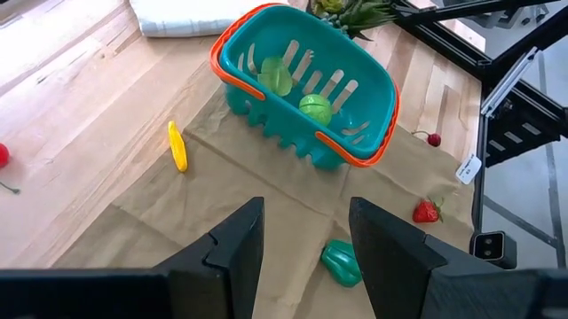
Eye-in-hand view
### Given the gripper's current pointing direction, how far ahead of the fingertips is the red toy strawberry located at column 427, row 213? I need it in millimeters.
267 millimetres

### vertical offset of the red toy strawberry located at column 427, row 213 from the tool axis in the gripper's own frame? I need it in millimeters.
Down by 156 millimetres

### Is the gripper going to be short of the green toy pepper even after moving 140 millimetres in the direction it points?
Yes

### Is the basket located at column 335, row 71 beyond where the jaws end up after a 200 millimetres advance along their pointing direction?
Yes

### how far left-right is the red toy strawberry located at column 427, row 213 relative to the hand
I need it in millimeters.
Right by 193 millimetres

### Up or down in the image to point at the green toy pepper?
Down

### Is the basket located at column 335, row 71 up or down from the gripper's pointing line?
Up

